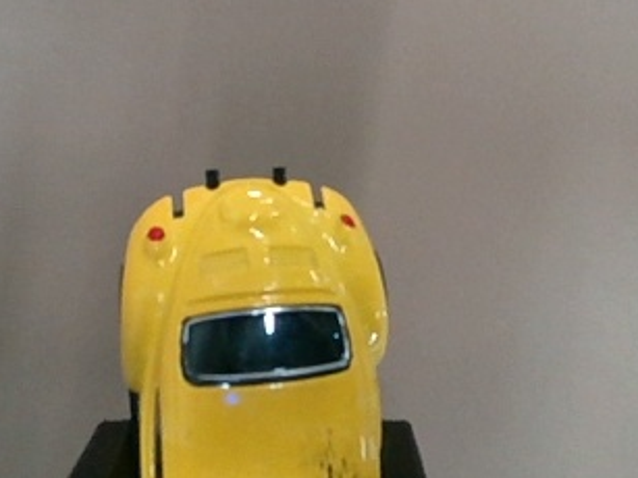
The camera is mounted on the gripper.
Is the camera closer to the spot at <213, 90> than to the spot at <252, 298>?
no
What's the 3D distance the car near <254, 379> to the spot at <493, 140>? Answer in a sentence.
The actual distance between the car near <254, 379> and the spot at <493, 140> is close to 17.8 centimeters.
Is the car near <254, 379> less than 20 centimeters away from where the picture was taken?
yes
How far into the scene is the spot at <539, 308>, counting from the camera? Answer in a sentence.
The camera is separated from the spot at <539, 308> by 29.9 centimeters.
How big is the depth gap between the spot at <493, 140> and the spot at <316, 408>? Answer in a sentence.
Relative to the spot at <316, 408>, the spot at <493, 140> is further back by 15.2 centimeters.
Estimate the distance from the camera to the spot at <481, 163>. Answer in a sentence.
Looking through the camera, the spot at <481, 163> is about 27.8 centimeters away.
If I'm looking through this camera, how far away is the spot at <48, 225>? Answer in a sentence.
From where the picture was taken, the spot at <48, 225> is about 21.9 centimeters away.
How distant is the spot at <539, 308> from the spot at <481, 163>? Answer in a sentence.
The direct distance between the spot at <481, 163> and the spot at <539, 308> works out to 6.0 centimeters.
